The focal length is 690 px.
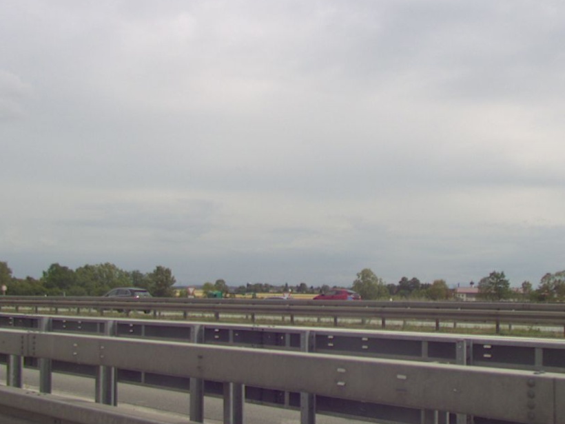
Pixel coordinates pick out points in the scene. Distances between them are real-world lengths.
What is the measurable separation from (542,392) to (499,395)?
0.65 meters

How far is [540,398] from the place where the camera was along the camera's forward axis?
29.1 feet

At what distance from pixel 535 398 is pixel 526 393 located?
1.30 feet

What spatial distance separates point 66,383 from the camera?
10.8 metres

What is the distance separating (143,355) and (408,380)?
6.72 m

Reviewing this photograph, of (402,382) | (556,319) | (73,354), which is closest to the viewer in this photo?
(402,382)

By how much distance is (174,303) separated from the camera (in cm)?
2959

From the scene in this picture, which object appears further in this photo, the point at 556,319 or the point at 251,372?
the point at 556,319

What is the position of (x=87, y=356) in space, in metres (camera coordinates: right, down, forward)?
(-4.26, 3.06, 14.75)

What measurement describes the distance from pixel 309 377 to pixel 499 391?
3.04m

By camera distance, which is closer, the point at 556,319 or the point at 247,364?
the point at 247,364

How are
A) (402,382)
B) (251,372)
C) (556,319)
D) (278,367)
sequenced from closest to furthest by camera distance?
(402,382), (251,372), (278,367), (556,319)

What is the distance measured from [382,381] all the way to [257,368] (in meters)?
2.69

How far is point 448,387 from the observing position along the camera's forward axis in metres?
9.82

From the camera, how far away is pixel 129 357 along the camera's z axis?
1451cm

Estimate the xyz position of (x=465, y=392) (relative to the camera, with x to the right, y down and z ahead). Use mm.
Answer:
(2557, 2451, 9406)

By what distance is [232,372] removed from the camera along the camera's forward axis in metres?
11.7

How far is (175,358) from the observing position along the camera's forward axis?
557 inches

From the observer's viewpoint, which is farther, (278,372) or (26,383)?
(278,372)

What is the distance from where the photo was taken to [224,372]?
1171 cm

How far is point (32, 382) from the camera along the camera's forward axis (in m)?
11.0

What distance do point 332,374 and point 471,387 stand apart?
246cm

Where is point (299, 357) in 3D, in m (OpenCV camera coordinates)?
(0.13, 1.08, 5.14)
